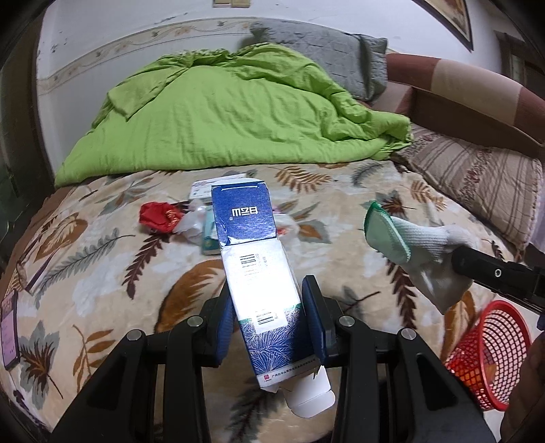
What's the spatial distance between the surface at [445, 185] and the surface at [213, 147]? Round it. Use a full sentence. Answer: The estimated distance from the surface at [213, 147] to the surface at [445, 185] is 71 cm.
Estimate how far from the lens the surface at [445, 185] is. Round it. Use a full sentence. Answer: The z-distance from the camera to the surface at [445, 185] is 48 cm.
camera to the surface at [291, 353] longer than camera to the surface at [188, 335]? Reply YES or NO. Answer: YES
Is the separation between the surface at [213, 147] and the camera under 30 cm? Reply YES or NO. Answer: NO
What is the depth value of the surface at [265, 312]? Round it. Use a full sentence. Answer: Looking through the camera, the surface at [265, 312] is about 10 cm away.
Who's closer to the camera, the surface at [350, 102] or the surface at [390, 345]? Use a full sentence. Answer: Between the surface at [350, 102] and the surface at [390, 345], the one more in the foreground is the surface at [390, 345].
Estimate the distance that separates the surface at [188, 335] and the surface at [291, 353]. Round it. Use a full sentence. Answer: Measured in 3D, the distance from the surface at [188, 335] to the surface at [291, 353] is 5 cm.
